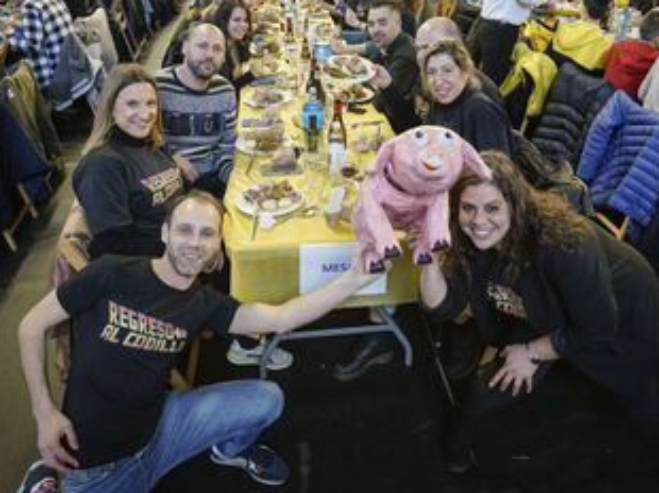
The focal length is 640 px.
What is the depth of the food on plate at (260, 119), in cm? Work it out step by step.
Opposite edges: (238, 125), (282, 120)
True size ≈ 20.6 cm
Size in pixels = √((282 − 238)² + (125 − 120)²) = 44 px
Depth = focal length × true size / size in pixels = 640 × 20.6 / 44 = 299.6 cm
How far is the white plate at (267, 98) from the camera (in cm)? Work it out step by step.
Opposite edges: (244, 99), (291, 99)
True size ≈ 24.2 cm
Size in pixels = 291 − 244 = 47 px
Depth = focal length × true size / size in pixels = 640 × 24.2 / 47 = 329.5 cm
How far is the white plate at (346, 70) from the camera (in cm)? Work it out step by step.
Opposite edges: (323, 63), (375, 72)
True size ≈ 28.9 cm
Size in pixels = √((375 − 323)² + (72 − 63)²) = 53 px
Depth = focal length × true size / size in pixels = 640 × 28.9 / 53 = 349.0 cm
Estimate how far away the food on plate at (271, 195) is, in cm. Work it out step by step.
Opposite edges: (244, 200), (298, 192)
True size ≈ 18.9 cm
Size in pixels = √((298 − 244)² + (200 − 192)²) = 55 px
Depth = focal length × true size / size in pixels = 640 × 18.9 / 55 = 219.9 cm
